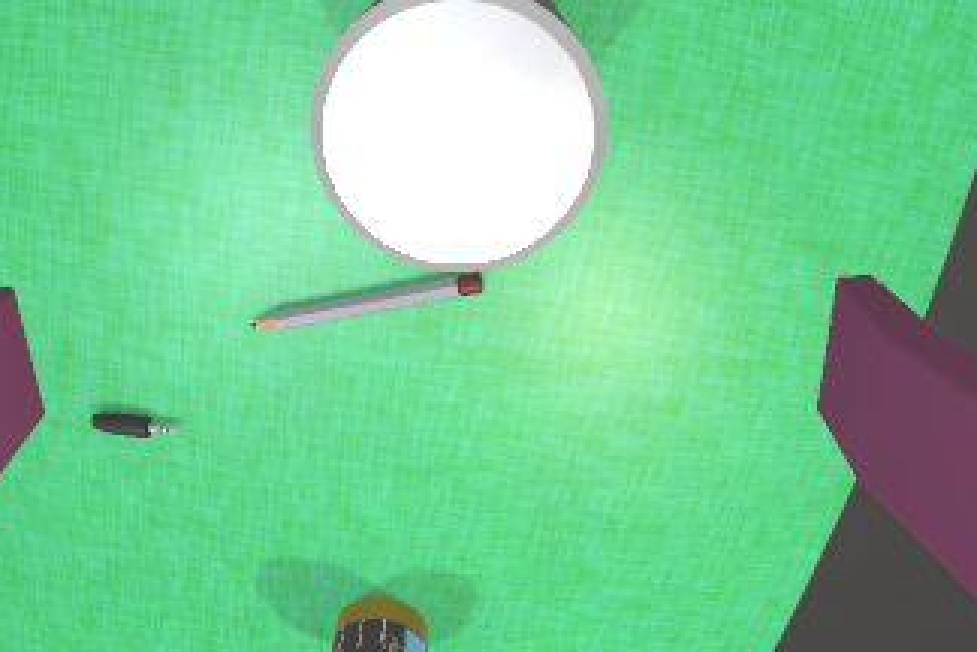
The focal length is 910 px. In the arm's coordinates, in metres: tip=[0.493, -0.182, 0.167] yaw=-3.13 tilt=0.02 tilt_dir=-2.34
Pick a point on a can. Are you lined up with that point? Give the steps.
Can: at (459, 119)
Going straight down, the gripper lands at: (446, 116)
Error right in the picture ≈ 0.003 m
Error up in the picture ≈ -0.001 m
Picture right, in the arm's axes = (cos(yaw), sin(yaw)) = (cos(-3.13), sin(-3.13)) = (-1.000, -0.012)
Picture up, in the arm's axes = (-sin(yaw), cos(yaw)) = (0.012, -1.000)
Move = error right × picture right + error up × picture up = 0.003 × (-1.000, -0.012) + (-0.001) × (0.012, -1.000) = (-0.003, 0.001) m
Goal = tip + move = (0.493, -0.182) + (-0.003, 0.001) = (0.490, -0.181) m
Distance to move = √((-0.003)² + 0.001²) = 0.003 m
Lined up (within 0.02 m)? 0.003 < 0.02, so yes
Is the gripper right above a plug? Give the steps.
Plug: at (131, 424)
Going straight down, the gripper lands at: (446, 116)
Error right in the picture ≈ -0.145 m
Error up in the picture ≈ -0.151 m
Picture right, in the arm's axes = (cos(yaw), sin(yaw)) = (cos(-3.13), sin(-3.13)) = (-1.000, -0.012)
Picture up, in the arm's axes = (-sin(yaw), cos(yaw)) = (0.012, -1.000)
Move = error right × picture right + error up × picture up = -0.145 × (-1.000, -0.012) + (-0.151) × (0.012, -1.000) = (0.143, 0.153) m
Goal = tip + move = (0.493, -0.182) + (0.143, 0.153) = (0.636, -0.029) m
Distance to move = √(0.143² + 0.153²) = 0.209 m
Lined up (within 0.02 m)? 0.209 ≥ 0.02, so no
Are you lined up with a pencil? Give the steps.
Pencil: at (372, 303)
Going straight down, the gripper lands at: (446, 116)
Error right in the picture ≈ -0.035 m
Error up in the picture ≈ -0.097 m
Picture right, in the arm's axes = (cos(yaw), sin(yaw)) = (cos(-3.13), sin(-3.13)) = (-1.000, -0.012)
Picture up, in the arm's axes = (-sin(yaw), cos(yaw)) = (0.012, -1.000)
Move = error right × picture right + error up × picture up = -0.035 × (-1.000, -0.012) + (-0.097) × (0.012, -1.000) = (0.034, 0.097) m
Goal = tip + move = (0.493, -0.182) + (0.034, 0.097) = (0.527, -0.085) m
Distance to move = √(0.034² + 0.097²) = 0.103 m
Lined up (within 0.02 m)? 0.103 ≥ 0.02, so no
